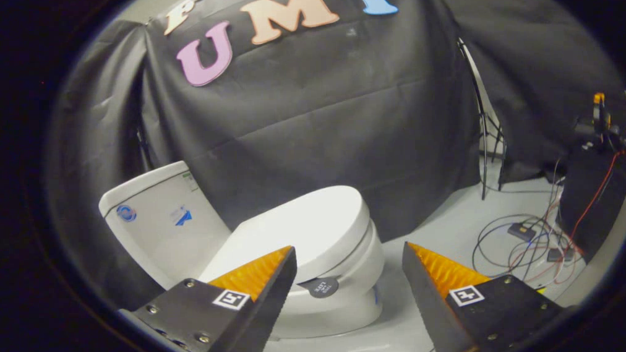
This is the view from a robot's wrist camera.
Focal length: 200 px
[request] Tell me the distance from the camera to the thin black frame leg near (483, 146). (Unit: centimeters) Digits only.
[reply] 75.4
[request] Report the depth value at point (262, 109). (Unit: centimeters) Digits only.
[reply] 74.3
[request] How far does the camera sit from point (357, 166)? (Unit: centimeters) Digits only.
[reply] 77.2
